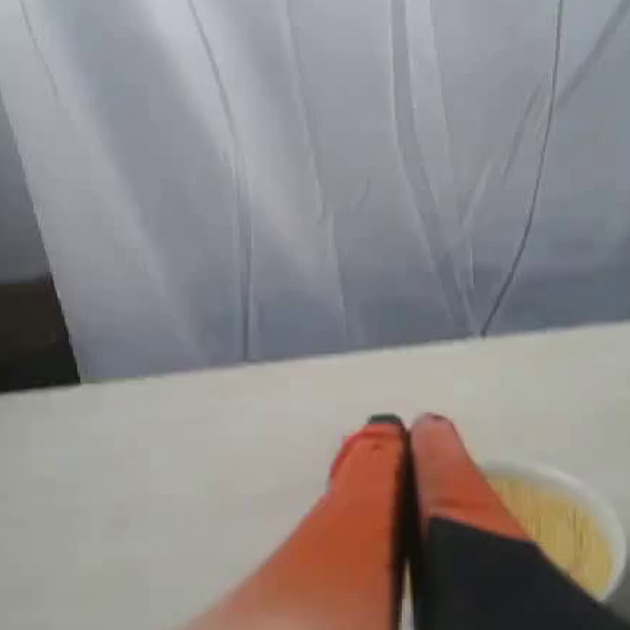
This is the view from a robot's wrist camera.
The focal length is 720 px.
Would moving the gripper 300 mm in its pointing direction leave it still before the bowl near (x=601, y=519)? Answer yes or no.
No
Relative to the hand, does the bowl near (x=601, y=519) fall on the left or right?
Right
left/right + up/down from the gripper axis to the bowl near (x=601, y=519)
Right by 101 mm; down by 180 mm
